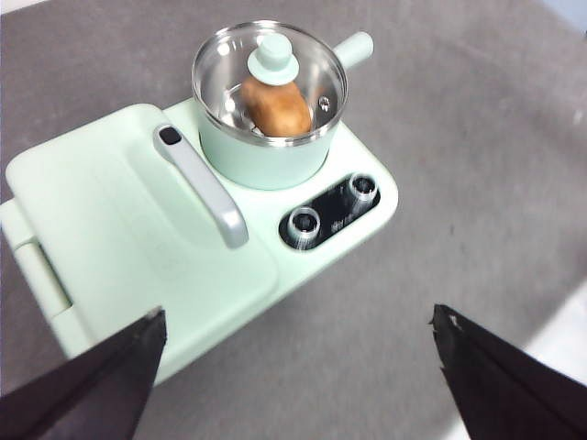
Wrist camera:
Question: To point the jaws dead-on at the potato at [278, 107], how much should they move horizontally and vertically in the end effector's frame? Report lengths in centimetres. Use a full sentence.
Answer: To line the gripper up with the potato at [278, 107] in its own frame, it should move 2.3 centimetres to the left and 3.1 centimetres up.

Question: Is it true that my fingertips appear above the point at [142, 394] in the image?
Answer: Yes.

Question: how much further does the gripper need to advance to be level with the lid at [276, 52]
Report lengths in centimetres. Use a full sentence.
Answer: Along where the gripper points, the separation between its tips and the lid at [276, 52] is 30.4 centimetres.

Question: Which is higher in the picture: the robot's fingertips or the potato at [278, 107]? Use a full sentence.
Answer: In the picture, the potato at [278, 107] appears higher than the robot's fingertips.

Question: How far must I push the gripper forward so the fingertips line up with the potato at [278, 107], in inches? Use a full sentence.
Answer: Measured along the approach axis, the fingertips are short of the potato at [278, 107] by 12.6 inches.

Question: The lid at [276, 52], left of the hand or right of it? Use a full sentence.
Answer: To center on the lid at [276, 52], the arm must translate left.

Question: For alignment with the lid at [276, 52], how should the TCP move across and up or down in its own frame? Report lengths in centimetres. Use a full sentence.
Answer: The in-plane displacement from the gripper axis to the lid at [276, 52] amounts to 2.3 centimetres to the left and 8.1 centimetres up.

